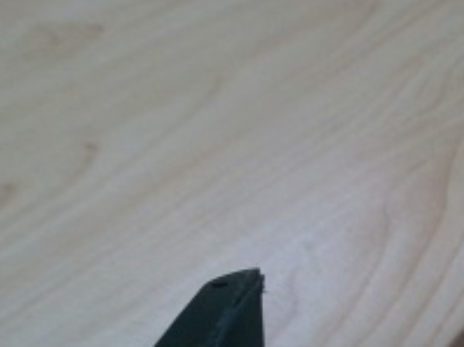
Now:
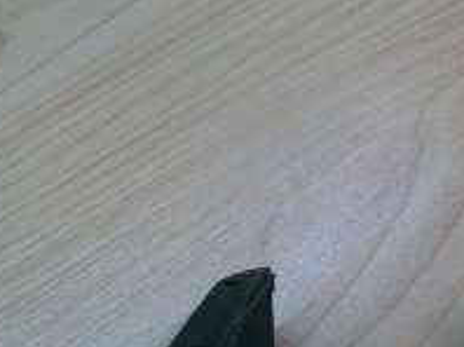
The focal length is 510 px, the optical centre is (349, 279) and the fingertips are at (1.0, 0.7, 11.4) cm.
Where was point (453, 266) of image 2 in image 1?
[415, 296]
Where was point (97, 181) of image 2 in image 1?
[174, 244]
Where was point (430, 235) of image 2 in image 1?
[397, 278]
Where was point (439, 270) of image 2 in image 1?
[406, 299]
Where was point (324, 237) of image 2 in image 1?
[330, 280]
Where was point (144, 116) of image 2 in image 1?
[200, 201]
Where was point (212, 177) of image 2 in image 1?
[252, 242]
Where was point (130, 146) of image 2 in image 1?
[193, 222]
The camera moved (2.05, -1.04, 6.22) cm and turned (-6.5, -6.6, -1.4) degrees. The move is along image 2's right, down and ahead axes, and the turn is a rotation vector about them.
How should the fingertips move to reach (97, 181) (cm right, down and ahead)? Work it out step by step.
Match in image 1: (174, 244)
Lens distortion: small
With the camera's turn undone = (174, 244) rotated by (6.5, 6.6, 1.4) degrees = (237, 184)
Shift in x = 237 - 97 = 140 px
Pixels from centre = 237 - 349 = -112 px
Depth = (focal length * move right - pixels from centre * move ahead) / shift = (510 * 2.05 - (-112) * 6.22) / 140 = (1045.5 - (-696.64)) / 140 = 1742.14 / 140 = 12.4 cm
Right of the camera = (x - centre x) * depth / focal length = (97 - 349) * 12.4 / 510 = -6.1 cm
Down from the camera = (y - centre y) * depth / focal length = (181 - 279) * 12.4 / 510 = -2.4 cm
From the fingertips = (right, down, depth) - fingertips = (-6.1, -2.4, 12.4) - (1.0, 0.7, 11.4) = (-7.1, -3.1, 1.0) cm
Is that point where the fingertips would close? no
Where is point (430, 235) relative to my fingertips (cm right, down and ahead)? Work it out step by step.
Match in image 1: (397, 278)
Lens distortion: small
With the camera's turn undone = (397, 278) rotated by (6.5, 6.6, 1.4) degrees = (458, 221)
Shift in x = 458 - 430 = 28 px
Pixels from centre = 458 - 349 = 109 px
Depth = (focal length * move right - pixels from centre * move ahead) / shift = (510 * 2.05 - 109 * 6.22) / 28 = (1045.5 - 677.98) / 28 = 367.52 / 28 = 13.1 cm
Right of the camera = (x - centre x) * depth / focal length = (430 - 349) * 13.1 / 510 = 2.1 cm
Down from the camera = (y - centre y) * depth / focal length = (235 - 279) * 13.1 / 510 = -1.1 cm
From the fingertips = (right, down, depth) - fingertips = (2.1, -1.1, 13.1) - (1.0, 0.7, 11.4) = (1.1, -1.8, 1.7) cm
Is that point where the fingertips would close? no
